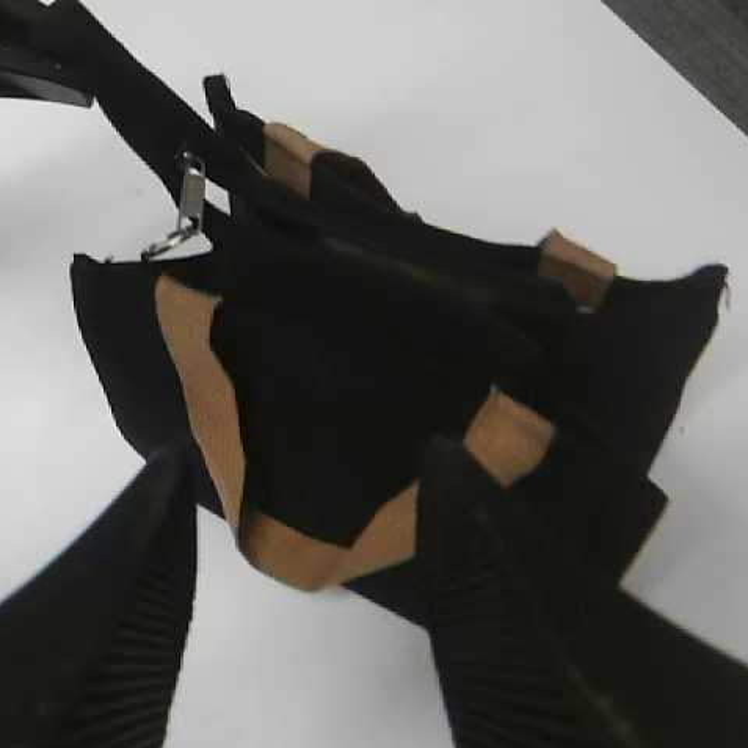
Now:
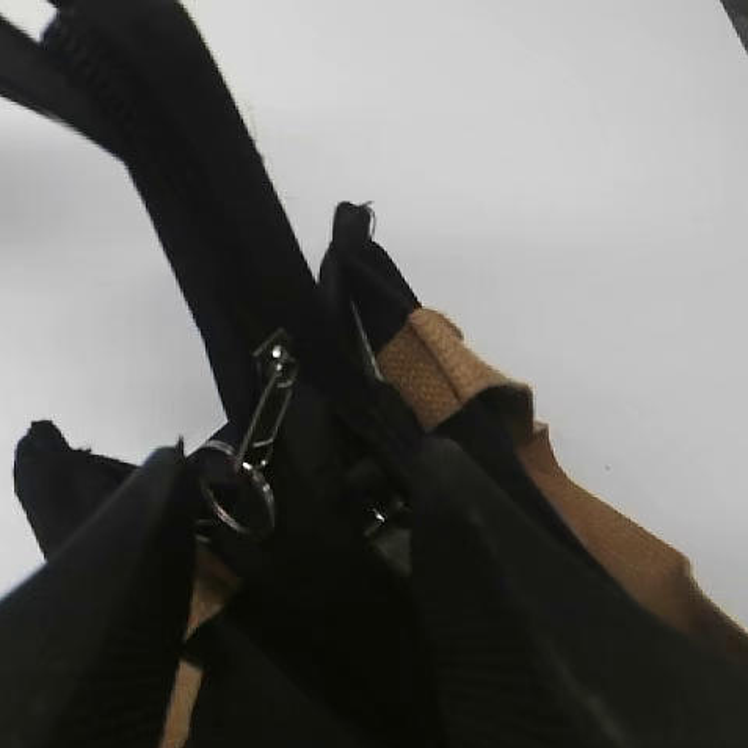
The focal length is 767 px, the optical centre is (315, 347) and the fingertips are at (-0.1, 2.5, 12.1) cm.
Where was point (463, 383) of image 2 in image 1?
[304, 155]
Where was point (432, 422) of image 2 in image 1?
[306, 191]
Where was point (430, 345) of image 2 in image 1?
[280, 142]
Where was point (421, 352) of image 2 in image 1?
[279, 150]
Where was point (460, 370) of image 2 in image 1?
[300, 149]
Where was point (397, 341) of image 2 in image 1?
[268, 152]
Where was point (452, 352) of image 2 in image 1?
[293, 140]
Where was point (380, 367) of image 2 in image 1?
[266, 171]
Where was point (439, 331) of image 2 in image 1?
[282, 132]
